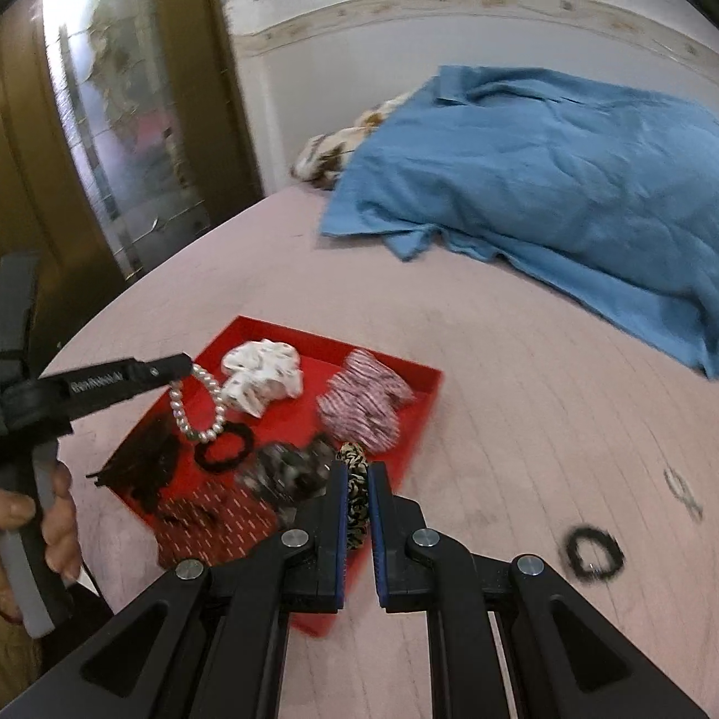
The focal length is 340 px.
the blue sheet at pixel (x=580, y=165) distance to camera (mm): 330
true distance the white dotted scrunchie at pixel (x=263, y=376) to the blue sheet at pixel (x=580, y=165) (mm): 510
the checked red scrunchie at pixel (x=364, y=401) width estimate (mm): 72
